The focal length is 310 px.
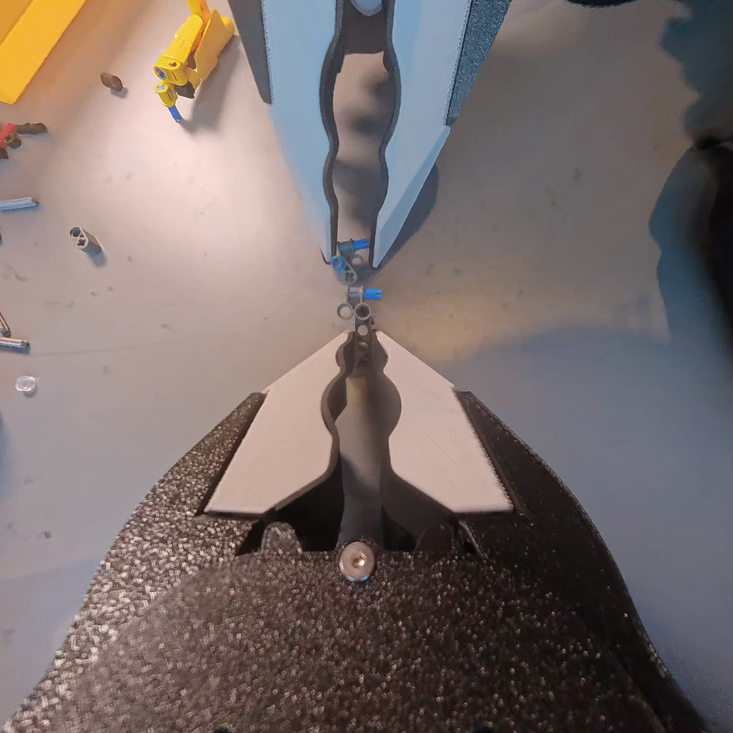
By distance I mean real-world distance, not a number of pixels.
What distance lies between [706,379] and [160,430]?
0.263 metres

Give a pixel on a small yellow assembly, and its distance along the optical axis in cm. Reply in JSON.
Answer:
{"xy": [190, 59], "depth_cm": 17.7}

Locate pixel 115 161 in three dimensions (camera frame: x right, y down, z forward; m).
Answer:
(-0.152, -0.124, 0.186)

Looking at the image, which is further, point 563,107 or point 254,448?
point 563,107

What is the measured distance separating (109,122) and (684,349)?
13.59 inches

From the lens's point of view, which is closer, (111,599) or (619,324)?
(111,599)

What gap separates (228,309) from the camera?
16.4 cm

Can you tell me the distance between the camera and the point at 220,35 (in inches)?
7.33

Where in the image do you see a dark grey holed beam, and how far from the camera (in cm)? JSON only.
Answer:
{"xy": [362, 349], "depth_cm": 14.7}

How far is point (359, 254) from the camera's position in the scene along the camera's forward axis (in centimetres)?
16.4

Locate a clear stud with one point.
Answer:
[26, 384]

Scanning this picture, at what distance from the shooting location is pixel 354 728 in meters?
0.037

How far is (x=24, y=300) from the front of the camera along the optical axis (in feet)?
0.565

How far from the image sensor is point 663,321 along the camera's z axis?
149mm

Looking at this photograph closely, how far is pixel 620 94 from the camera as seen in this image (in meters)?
0.172

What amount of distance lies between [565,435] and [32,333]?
0.281 meters

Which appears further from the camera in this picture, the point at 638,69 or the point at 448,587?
the point at 638,69

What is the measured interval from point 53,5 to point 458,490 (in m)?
0.354

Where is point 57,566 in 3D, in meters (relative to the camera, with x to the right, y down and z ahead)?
(-0.146, 0.095, 0.145)

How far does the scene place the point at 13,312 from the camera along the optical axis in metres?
0.171

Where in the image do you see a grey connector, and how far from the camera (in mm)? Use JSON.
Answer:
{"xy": [85, 240], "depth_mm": 169}
